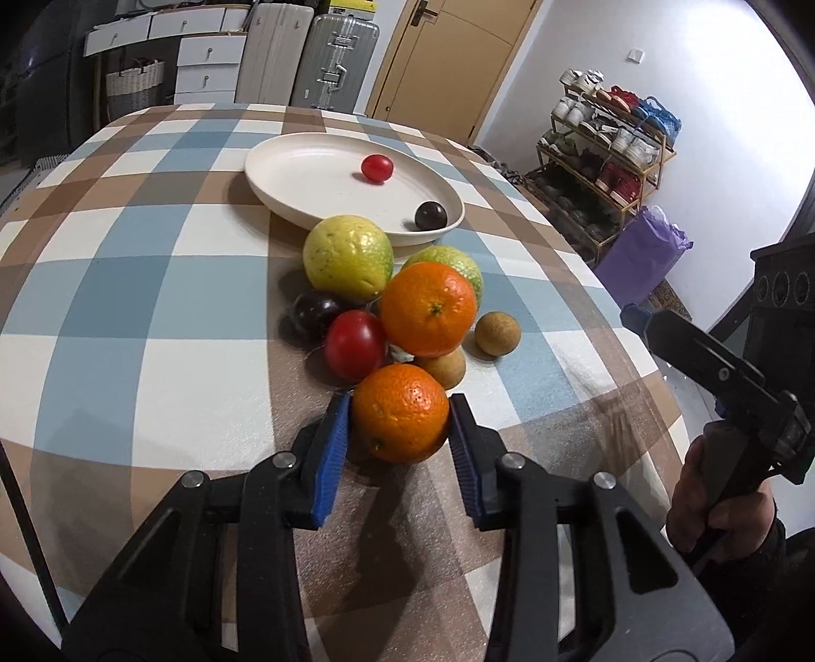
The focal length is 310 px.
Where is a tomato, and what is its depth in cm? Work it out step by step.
Pixel: (355, 345)
Opposite edges: (327, 363), (382, 326)
Size in pixels = sqrt((382 - 327)^2 + (363 - 326)^2) = 66 px
Physical size ≈ 3.0 cm
Distance from the camera = focal length * physical size / size in pixels = 310 * 3.0 / 66 = 14.1 cm
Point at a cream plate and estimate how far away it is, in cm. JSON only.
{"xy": [305, 168], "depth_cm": 27.1}
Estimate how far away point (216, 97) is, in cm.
109.8
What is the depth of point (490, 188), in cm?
43.1
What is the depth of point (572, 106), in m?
1.188
